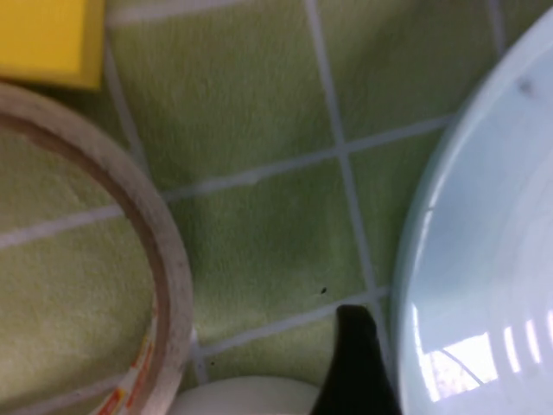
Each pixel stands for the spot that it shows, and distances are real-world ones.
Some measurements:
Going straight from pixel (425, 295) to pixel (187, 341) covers 0.07 m.
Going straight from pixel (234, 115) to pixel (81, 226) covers 0.04 m.
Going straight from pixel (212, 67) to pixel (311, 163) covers 0.03 m.
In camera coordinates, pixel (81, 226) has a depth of 0.12 m.
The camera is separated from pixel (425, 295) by 0.14 m.
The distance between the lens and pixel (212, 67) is 0.12 m.
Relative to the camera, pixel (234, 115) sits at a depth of 0.13 m.
